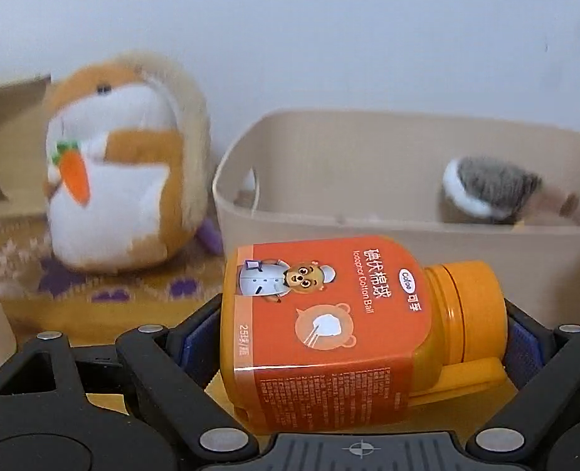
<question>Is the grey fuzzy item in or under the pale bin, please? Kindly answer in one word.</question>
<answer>In</answer>
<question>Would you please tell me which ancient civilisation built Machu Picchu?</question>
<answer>The Inca</answer>
<question>So which is further, the spot at x=29, y=132 or the beige container seen at x=427, y=246? Answer in a sentence.</question>
<answer>Of the spot at x=29, y=132 and the beige container seen at x=427, y=246, the one farther from the camera is the spot at x=29, y=132.</answer>
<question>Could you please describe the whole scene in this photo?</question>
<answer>A black gripper holds an orange bottle with a printed label, turned on its side, in the foreground. Behind it are a pale open bin with a grey fuzzy item inside and a plush toy decorated with a carrot. They are on a yellowish-brown surface with purple patterns, in front of a plain pale wall.</answer>
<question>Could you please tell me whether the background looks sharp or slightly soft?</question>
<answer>Slightly soft</answer>
